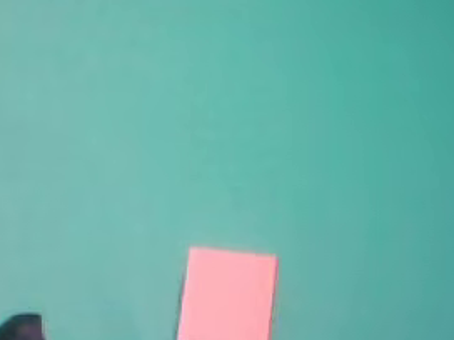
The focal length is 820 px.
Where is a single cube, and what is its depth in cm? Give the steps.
Pixel: (227, 300)
Opposite edges: (182, 296), (272, 305)
Span in the image = √((272 - 182)² + (305 - 296)²) = 90 px
True span ≈ 2.9 cm
Depth = focal length · true span / span in the image = 820 · 2.9 / 90 = 26.4 cm
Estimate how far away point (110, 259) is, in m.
0.288
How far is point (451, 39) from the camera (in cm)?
31.9
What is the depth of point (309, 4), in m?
0.316
